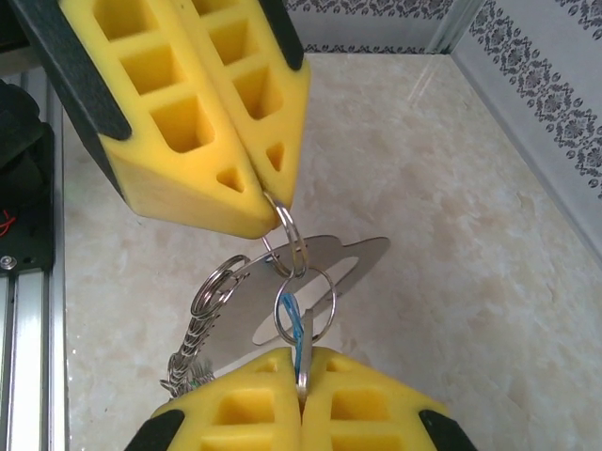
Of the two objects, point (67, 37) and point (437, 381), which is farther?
point (437, 381)

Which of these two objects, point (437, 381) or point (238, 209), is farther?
point (437, 381)

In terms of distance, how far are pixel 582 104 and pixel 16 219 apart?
2.616ft

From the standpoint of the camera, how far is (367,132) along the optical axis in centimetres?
58.9

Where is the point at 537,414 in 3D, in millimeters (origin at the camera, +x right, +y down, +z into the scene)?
(269, 211, 416)

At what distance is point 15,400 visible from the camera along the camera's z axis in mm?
317

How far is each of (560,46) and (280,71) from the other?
2.374ft

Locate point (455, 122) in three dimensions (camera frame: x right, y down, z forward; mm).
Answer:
(275, -191, 655)

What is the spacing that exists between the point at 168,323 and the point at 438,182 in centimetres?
43.0

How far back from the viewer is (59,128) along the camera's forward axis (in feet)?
1.522

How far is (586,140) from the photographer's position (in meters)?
0.587

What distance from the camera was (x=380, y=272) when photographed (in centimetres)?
46.4

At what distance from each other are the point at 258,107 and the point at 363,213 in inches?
16.58

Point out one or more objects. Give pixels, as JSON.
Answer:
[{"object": "keyring", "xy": [333, 311]}]

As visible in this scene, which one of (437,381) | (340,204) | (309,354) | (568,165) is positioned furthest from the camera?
(568,165)

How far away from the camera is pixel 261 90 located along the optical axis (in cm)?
9.1

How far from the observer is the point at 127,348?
356 mm

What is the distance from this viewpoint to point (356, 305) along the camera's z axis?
1.424 ft
